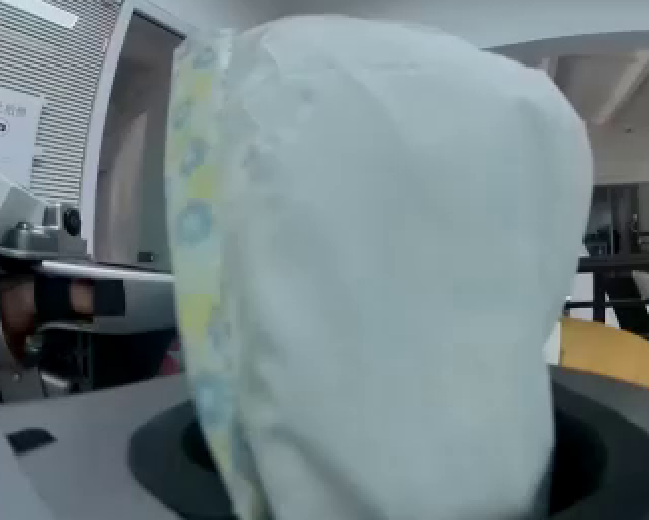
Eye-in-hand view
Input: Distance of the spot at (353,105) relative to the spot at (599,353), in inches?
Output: 40.2 in.
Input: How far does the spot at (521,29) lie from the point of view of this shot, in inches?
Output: 41.8 in.
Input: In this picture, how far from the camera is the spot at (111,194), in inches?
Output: 81.5 in.
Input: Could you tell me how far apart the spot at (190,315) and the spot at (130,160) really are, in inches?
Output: 102.4 in.
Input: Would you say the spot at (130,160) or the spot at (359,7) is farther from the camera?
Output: The spot at (130,160).
